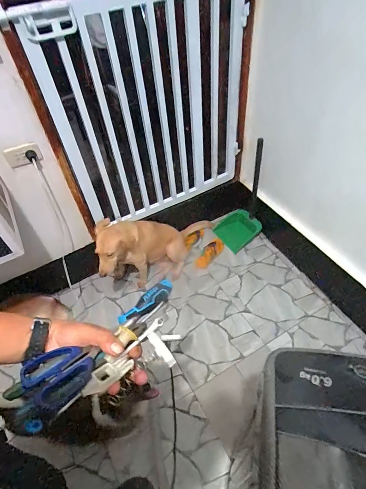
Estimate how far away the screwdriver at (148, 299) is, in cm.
50.3
